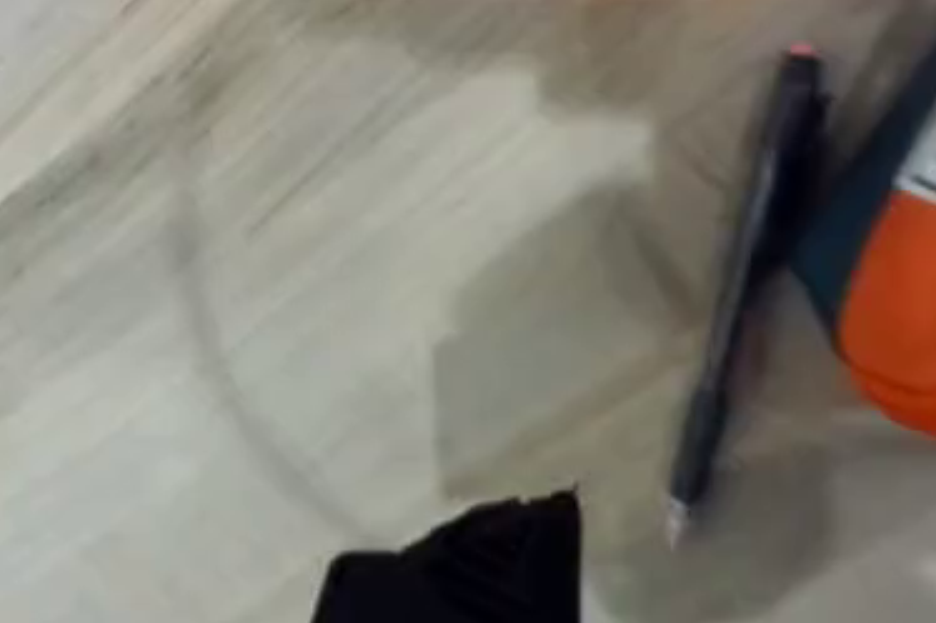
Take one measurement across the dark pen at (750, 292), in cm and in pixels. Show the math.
True size ~ 14.0 cm
Edges: (687, 530), (815, 51)
Size in pixels = sqrt((815 - 687)**2 + (530 - 51)**2) = 496 px
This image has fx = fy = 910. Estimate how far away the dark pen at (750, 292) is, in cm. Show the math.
Depth = focal length * true size / size in pixels = 910 * 14.0 / 496 = 25.7 cm
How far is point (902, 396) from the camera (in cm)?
21.7
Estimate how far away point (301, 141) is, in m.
0.253
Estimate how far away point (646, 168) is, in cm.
25.3
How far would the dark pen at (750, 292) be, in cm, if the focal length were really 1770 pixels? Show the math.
Depth = focal length * true size / size in pixels = 1770 * 14.0 / 496 = 50.0 cm
